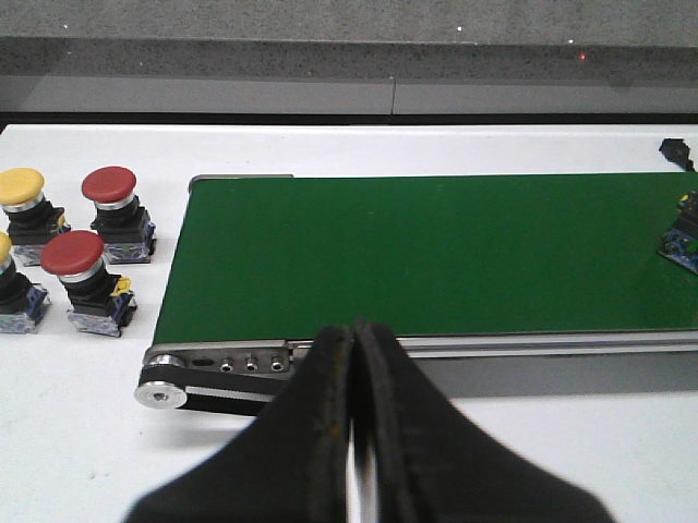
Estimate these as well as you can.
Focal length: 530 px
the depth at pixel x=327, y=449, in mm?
Roughly 69 millimetres
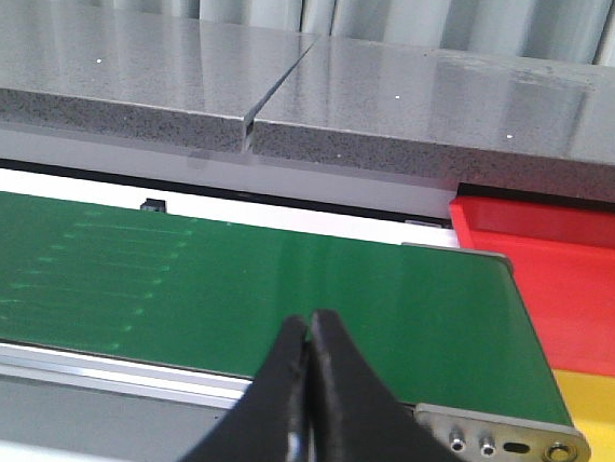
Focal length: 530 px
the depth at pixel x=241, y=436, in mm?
Roughly 71 millimetres
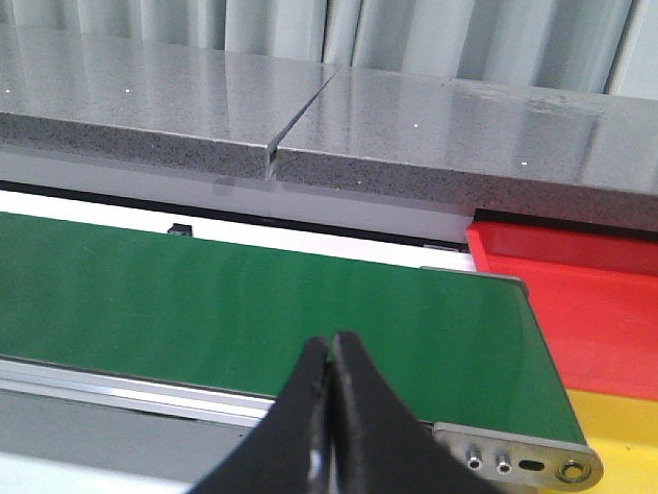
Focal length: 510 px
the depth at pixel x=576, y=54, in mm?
Roughly 1070 millimetres
